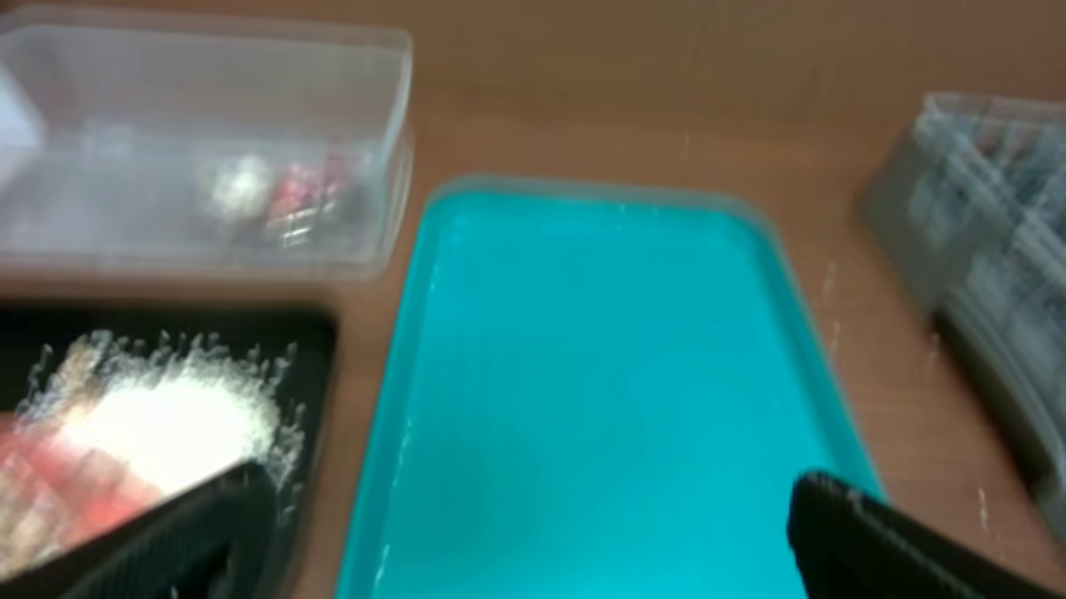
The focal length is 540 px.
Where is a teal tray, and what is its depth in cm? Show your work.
Location: (612, 410)
Edge pixels: (382, 389), (836, 389)
Span in pixels = 836 - 382 = 454 px
Actual span ≈ 30.5 cm
Depth = focal length × actual span / span in pixels = 540 × 30.5 / 454 = 36.3 cm
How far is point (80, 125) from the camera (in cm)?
48.3
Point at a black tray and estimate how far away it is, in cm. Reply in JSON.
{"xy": [42, 323], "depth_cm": 35.3}
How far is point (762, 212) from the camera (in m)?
0.519
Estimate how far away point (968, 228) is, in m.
0.412
